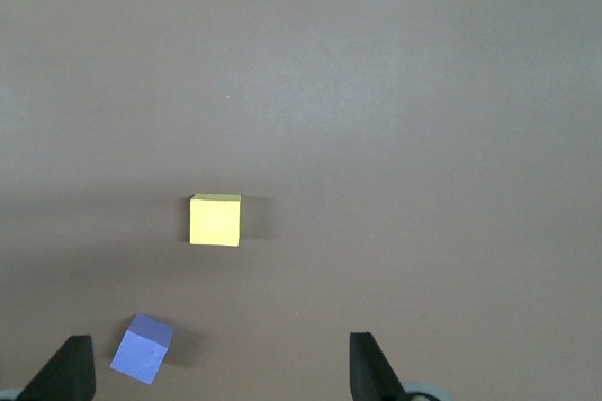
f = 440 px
From the end effector fingertips to the yellow cube seen at (x=215, y=212) it is 39.8 centimeters.
